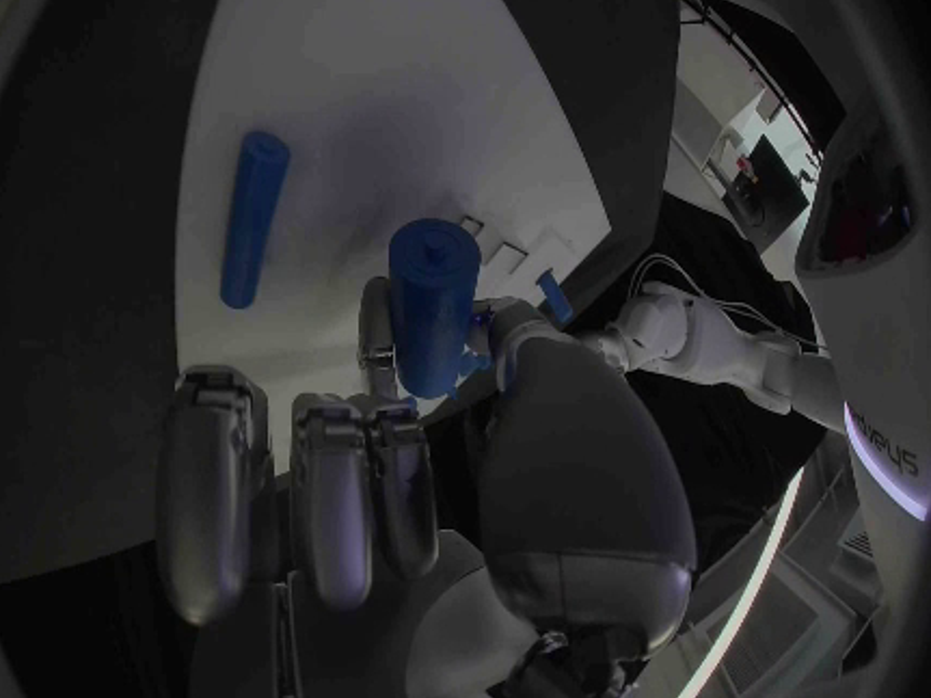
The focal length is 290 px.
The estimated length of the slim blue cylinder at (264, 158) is 1.9 in.
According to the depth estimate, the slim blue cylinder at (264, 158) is 2.4 in from the camera.
